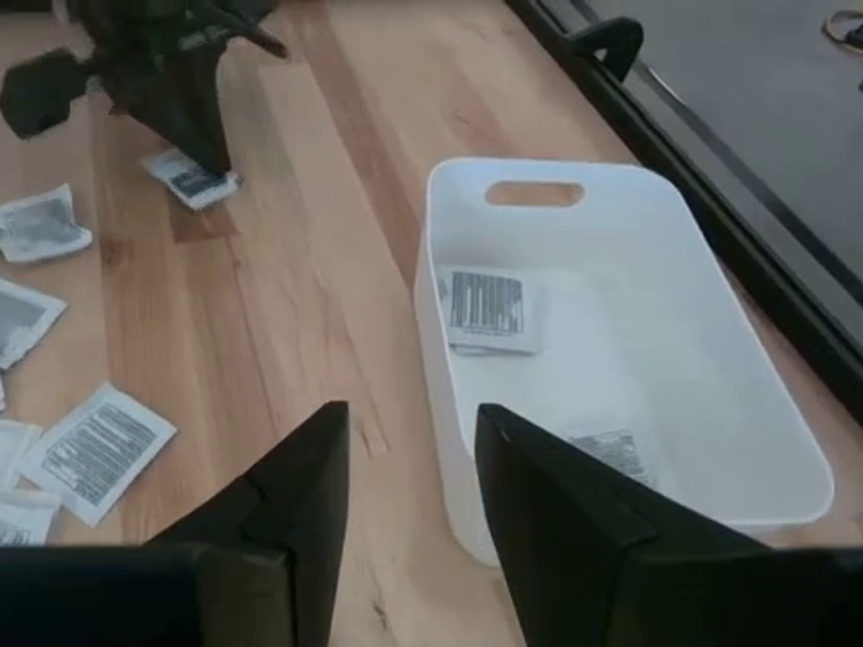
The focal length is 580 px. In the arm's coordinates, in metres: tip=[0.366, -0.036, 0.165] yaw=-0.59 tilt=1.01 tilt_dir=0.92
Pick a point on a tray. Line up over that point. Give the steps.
Tray: pixel (628, 360)
Going straight down, the gripper lands at: (348, 613)
Gap right in the image ≈ 0.160 m
Gap up in the image ≈ 0.137 m
Image right, in the arm's axes = (cos(yaw), sin(yaw)) = (cos(-0.59), sin(-0.59)) = (0.831, -0.556)
Image up, in the arm's axes = (-sin(yaw), cos(yaw)) = (0.556, 0.831)
Move = gap right · image right + gap up · image up = 0.160 · (0.831, -0.556) + 0.137 · (0.556, 0.831) = (0.209, 0.025) m
New position = tip + move = (0.366, -0.036) + (0.209, 0.025) = (0.575, -0.011) m
Distance to move = √(0.209² + 0.025²) = 0.210 m
Lined up already (within 0.02 m)? 0.210 ≥ 0.02, so no
